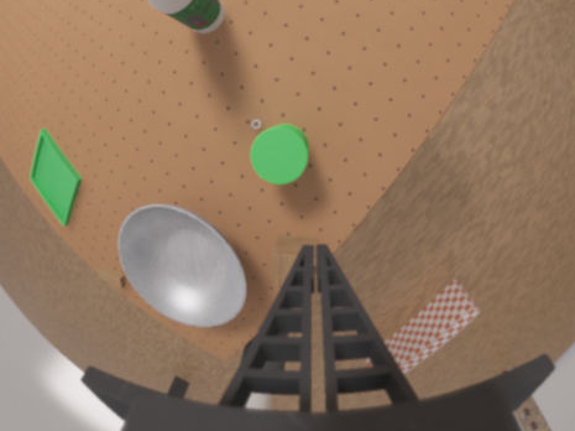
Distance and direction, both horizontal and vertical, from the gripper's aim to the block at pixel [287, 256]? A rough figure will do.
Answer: 27mm left, then 101mm down.
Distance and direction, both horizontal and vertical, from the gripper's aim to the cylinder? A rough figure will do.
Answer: 30mm left, then 14mm up.
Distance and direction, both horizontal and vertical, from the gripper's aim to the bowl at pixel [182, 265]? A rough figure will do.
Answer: 189mm left, then 159mm down.
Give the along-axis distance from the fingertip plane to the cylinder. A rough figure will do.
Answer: 140mm.
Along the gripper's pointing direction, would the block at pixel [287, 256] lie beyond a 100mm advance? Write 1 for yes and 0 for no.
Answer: 1
